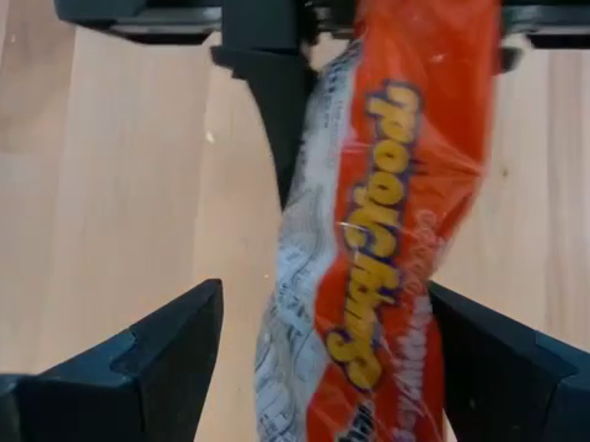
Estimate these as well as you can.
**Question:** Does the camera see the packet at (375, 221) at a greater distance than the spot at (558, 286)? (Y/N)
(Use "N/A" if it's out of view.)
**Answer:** N

